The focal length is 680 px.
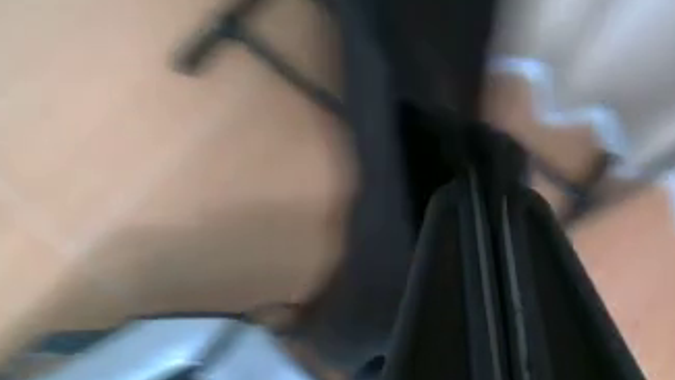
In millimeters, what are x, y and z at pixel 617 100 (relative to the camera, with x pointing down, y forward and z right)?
(-167, 1209, 520)

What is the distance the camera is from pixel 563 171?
1320 mm

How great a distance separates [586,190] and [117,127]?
34.77 inches

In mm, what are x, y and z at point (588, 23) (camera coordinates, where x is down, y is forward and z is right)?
(-271, 1071, 409)

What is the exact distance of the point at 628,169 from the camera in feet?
4.296

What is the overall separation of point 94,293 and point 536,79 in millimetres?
888

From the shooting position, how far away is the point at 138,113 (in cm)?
126.4

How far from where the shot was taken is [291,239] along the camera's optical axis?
119.6cm

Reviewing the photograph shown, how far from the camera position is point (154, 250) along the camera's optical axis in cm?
120.7

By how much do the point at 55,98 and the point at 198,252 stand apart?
0.369m

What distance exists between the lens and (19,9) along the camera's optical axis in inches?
51.70

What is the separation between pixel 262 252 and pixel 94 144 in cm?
34.5

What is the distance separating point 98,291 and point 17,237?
6.32 inches

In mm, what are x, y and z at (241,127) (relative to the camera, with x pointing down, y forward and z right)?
(-109, 1259, -165)

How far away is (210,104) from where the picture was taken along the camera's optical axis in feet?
4.163

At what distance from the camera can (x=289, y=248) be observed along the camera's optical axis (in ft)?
3.912

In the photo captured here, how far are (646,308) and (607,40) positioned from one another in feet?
1.689

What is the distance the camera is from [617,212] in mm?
1285
